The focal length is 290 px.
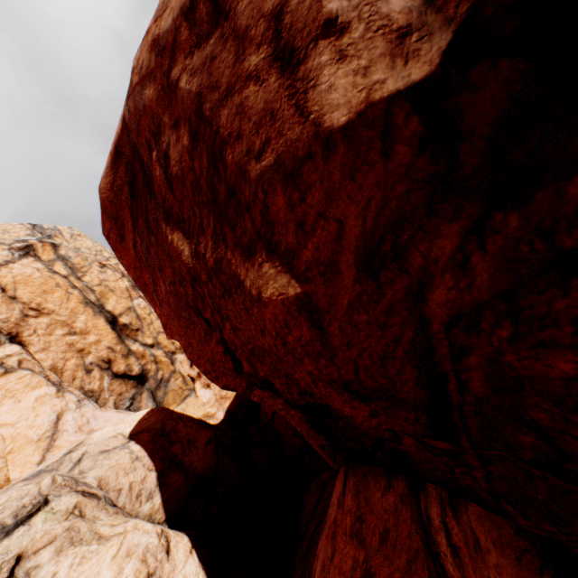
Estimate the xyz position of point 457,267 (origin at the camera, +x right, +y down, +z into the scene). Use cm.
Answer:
(144, -18, 248)

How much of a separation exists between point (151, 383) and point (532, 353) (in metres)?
26.9

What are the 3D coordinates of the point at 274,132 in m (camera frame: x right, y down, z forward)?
(-0.16, -1.69, 3.12)

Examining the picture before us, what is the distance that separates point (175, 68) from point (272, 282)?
3.62 meters

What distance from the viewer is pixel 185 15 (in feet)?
13.2

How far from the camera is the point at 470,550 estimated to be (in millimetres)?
4734

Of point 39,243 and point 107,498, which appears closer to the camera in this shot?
point 107,498

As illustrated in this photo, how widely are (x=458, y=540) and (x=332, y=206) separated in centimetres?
604

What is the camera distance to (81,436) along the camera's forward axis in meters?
13.7

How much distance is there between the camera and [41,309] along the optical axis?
19.6 meters

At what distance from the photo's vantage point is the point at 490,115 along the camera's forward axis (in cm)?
222

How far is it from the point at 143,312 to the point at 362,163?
1104 inches

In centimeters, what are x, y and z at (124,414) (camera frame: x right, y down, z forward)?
(-904, 691, 1585)

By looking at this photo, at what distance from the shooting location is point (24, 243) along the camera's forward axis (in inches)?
847

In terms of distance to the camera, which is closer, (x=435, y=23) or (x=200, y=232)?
(x=435, y=23)

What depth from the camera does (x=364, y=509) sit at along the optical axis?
6734 millimetres

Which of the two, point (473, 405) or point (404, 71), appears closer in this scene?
point (404, 71)

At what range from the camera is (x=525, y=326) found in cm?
224

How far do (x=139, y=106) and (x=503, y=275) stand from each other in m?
5.91

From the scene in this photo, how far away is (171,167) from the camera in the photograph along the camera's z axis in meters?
4.70

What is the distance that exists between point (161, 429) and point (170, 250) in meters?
7.89

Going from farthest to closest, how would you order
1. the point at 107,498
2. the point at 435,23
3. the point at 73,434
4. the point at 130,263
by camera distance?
the point at 73,434 → the point at 107,498 → the point at 130,263 → the point at 435,23

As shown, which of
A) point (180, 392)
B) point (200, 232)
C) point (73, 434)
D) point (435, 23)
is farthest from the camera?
point (180, 392)
